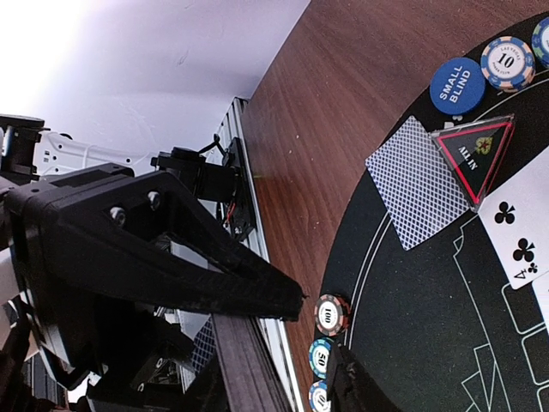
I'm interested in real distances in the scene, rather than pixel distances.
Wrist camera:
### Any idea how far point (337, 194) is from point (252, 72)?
~394 millimetres

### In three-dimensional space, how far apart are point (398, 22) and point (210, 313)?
~299 millimetres

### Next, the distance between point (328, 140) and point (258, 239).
~181 millimetres

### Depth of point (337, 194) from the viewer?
~289 millimetres

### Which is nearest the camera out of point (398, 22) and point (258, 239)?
point (398, 22)

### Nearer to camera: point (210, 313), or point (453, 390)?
point (210, 313)

